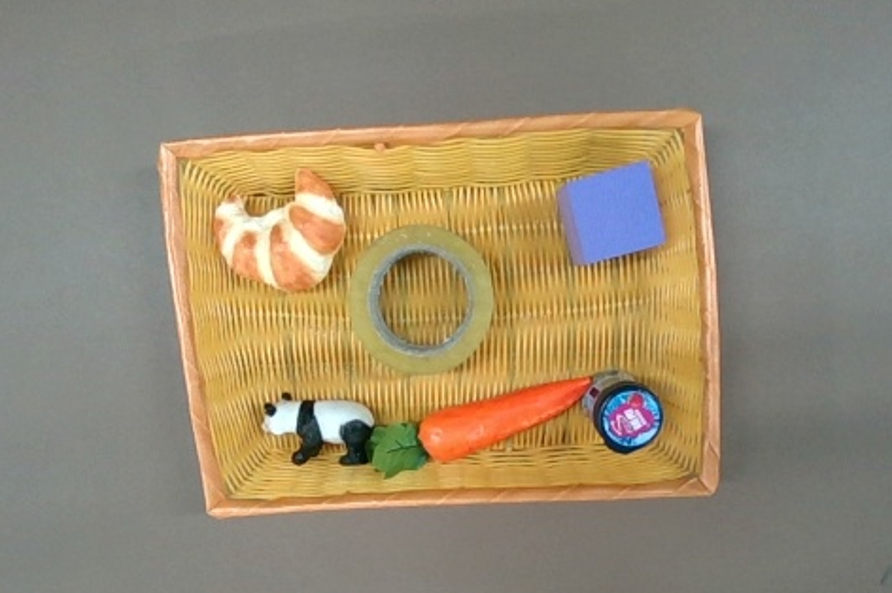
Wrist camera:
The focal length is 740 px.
[request] What is wider in real life, the tray near <641, 314> or the tape near <397, 352>?
[reply] The tray
[request] What camera-frame translation would place the tray near <641, 314> exactly where the tape near <397, 352> is (left/right, up/down, forward/back)? Roughly is fine.
[reply] Left by 0.20 metres / down by 0.03 metres / back by 0.03 metres
